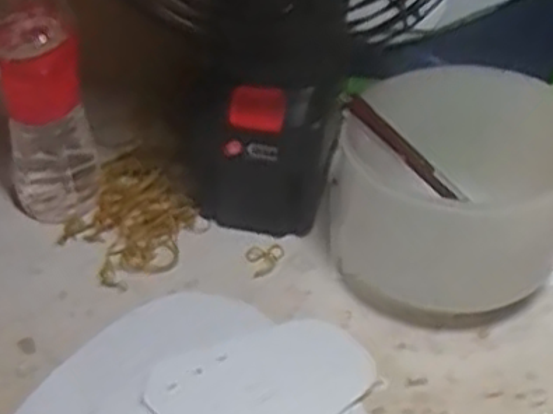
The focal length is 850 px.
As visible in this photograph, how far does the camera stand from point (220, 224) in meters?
0.554

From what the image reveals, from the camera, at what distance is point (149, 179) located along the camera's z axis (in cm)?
57.0

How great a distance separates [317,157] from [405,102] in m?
0.060

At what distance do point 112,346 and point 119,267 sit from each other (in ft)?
0.220

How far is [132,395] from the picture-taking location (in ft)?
1.449

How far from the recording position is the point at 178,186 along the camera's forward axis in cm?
57.0

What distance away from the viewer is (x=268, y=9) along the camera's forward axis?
47.0 cm

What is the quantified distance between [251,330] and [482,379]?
4.93 inches

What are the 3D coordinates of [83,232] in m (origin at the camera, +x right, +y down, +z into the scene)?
(-0.126, 0.017, 0.546)

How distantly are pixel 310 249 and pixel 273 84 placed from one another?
108 millimetres

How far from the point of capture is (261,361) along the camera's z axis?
0.464 m

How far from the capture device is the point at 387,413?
0.453 meters

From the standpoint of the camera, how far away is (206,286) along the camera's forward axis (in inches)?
20.26

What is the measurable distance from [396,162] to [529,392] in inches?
5.50

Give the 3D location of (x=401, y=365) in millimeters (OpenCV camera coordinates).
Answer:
(67, 87, 477)

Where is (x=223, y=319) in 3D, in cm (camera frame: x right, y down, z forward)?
(-3.1, 6.5, 48.6)

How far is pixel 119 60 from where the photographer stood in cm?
64.1
